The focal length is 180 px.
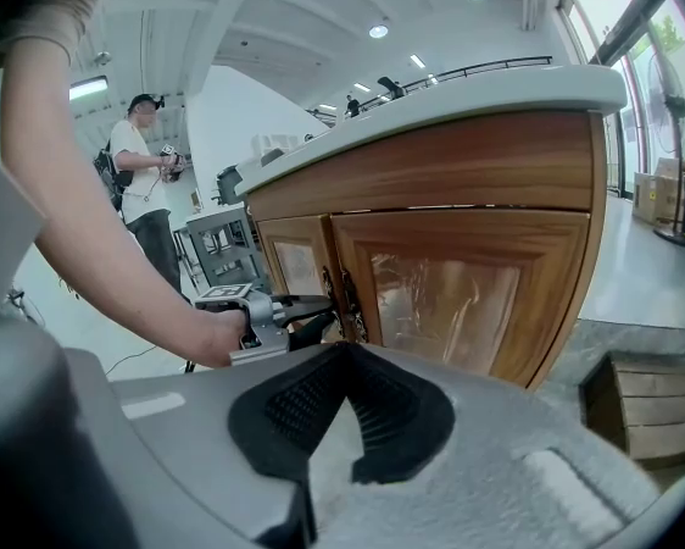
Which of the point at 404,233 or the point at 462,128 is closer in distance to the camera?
the point at 462,128

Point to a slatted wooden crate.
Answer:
[657,406]

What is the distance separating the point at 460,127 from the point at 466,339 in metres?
0.217

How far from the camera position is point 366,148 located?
15.9 centimetres

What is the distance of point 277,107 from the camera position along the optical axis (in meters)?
2.896

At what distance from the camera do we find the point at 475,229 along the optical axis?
0.423 feet

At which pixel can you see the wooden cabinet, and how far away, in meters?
[445, 211], 0.140 meters

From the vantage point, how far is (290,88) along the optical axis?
4907 millimetres

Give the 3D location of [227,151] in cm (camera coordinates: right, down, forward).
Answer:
(-197.0, -200.5, 242.7)

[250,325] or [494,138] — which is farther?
[250,325]

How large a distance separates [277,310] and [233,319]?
60 millimetres

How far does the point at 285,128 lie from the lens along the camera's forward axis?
3.142 m

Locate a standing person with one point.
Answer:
(145, 179)

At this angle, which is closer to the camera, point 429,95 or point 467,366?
point 429,95

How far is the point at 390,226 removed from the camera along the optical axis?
0.614 feet

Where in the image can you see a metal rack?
[221, 240]

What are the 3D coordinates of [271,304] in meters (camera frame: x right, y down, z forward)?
(-0.085, 0.037, 0.215)

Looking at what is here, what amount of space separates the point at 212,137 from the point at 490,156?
3.623 metres

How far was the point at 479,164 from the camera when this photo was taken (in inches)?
4.03

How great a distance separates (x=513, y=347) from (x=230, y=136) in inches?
155.68

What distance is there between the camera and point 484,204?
115mm
